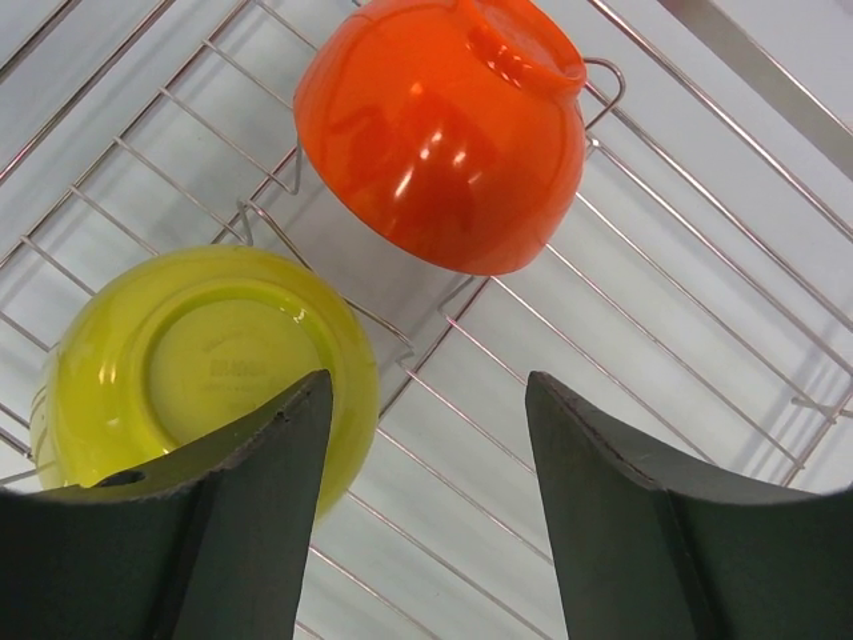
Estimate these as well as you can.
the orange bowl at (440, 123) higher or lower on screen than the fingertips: Higher.
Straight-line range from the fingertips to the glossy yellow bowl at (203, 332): 7 centimetres.
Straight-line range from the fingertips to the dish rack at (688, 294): 20 centimetres.
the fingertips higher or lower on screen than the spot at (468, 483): Higher.
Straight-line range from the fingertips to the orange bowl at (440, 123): 8 centimetres.
